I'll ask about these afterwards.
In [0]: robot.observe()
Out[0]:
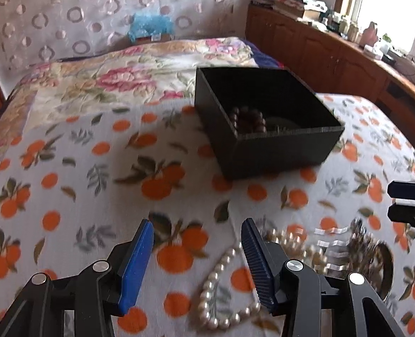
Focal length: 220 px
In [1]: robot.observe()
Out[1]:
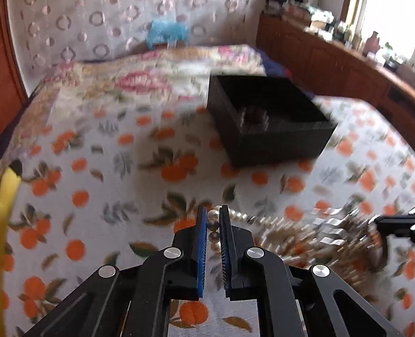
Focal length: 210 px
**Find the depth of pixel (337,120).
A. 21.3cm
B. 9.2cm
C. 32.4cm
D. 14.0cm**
C

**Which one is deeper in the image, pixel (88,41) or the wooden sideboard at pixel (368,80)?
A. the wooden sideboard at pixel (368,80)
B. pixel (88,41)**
B

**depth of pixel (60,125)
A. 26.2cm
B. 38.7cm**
A

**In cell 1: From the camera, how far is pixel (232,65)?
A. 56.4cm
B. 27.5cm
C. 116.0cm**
C

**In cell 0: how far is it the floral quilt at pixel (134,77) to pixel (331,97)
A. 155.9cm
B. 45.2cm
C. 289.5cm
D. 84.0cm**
D

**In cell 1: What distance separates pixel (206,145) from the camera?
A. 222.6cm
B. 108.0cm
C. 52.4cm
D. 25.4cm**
D

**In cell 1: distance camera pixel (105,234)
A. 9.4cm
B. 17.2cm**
B

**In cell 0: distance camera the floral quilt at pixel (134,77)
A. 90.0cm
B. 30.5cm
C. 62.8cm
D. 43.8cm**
A

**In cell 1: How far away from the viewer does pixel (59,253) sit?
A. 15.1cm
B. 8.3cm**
A

